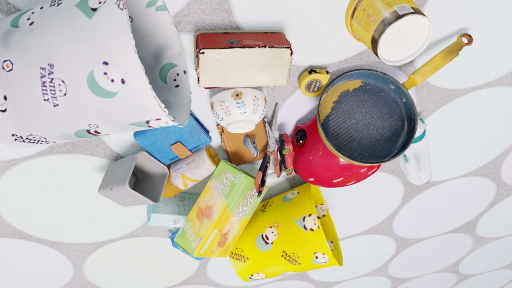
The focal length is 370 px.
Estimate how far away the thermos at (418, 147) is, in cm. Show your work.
Edge pixels: (419, 117), (427, 182)
True size parallel to the image plane ≈ 16.8 cm
Size in pixels = √((427 − 419)² + (182 − 117)²) = 65 px
Distance from the camera = focal length × true size / size in pixels = 370 × 16.8 / 65 = 95.6 cm
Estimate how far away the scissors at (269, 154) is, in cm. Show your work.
Edge pixels: (274, 105), (261, 195)
True size parallel to the image plane ≈ 20.5 cm
Size in pixels = √((274 − 261)² + (195 − 105)²) = 91 px
Distance from the camera = focal length × true size / size in pixels = 370 × 20.5 / 91 = 83.4 cm
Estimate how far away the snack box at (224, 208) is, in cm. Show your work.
Edge pixels: (244, 171), (193, 256)
True size parallel to the image plane ≈ 23.0 cm
Size in pixels = √((244 − 193)² + (256 − 171)²) = 99 px
Distance from the camera = focal length × true size / size in pixels = 370 × 23.0 / 99 = 86.0 cm
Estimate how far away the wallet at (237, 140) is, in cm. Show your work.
Edge pixels: (221, 146), (267, 136)
True size parallel to the image plane ≈ 10.4 cm
Size in pixels = √((267 − 221)² + (146 − 136)²) = 47 px
Distance from the camera = focal length × true size / size in pixels = 370 × 10.4 / 47 = 81.9 cm
